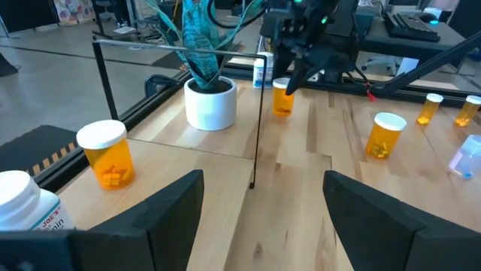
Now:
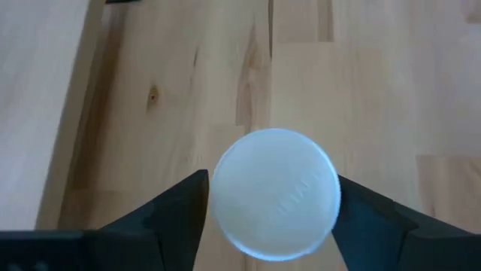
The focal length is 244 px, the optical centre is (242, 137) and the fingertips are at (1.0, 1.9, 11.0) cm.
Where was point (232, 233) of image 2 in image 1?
out of view
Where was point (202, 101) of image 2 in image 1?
[292, 263]
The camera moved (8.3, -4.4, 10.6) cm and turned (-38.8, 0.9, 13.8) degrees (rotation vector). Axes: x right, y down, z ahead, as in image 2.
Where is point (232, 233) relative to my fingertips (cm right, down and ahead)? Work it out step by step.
Same point in image 1: out of view, so can't triangulate
Depth ≈ 9.5 cm
Right of the camera = (x − centre x) × depth ÷ focal length = (232 − 242) × 9.5 ÷ 244 = -0.4 cm
Down from the camera = (y − centre y) × depth ÷ focal length = (233 − 137) × 9.5 ÷ 244 = 3.7 cm
Offset = (right, down, depth) − fingertips = (-0.4, 3.7, 9.5) − (1.0, 1.9, 11.0) = (-1.4, 1.8, -1.5) cm
Between the fingers? maybe
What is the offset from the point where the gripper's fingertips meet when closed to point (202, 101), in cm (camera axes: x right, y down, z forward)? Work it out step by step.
Same point in image 1: (292, 263)
Lens distortion: small
Without the rotation = (292, 263) rotated by (38.8, -0.9, -13.8) degrees = (291, 75)
Disparity in x = 291 − 202 = 89 px
Pixels from centre = 291 − 242 = 49 px
Depth = (focal length × move right − pixels from centre × move ahead) ÷ disparity = (244 × 8.3 − 49 × 10.6) ÷ 89 = (2025.2 − 519.4) ÷ 89 = 1505.8 ÷ 89 = 16.9 cm
Right of the camera = (x − centre x) × depth ÷ focal length = (202 − 242) × 16.9 ÷ 244 = -2.8 cm
Down from the camera = (y − centre y) × depth ÷ focal length = (101 − 137) × 16.9 ÷ 244 = -2.5 cm
Offset = (right, down, depth) − fingertips = (-2.8, -2.5, 16.9) − (1.0, 1.9, 11.0) = (-3.8, -4.4, 5.9) cm
Between the fingers? no
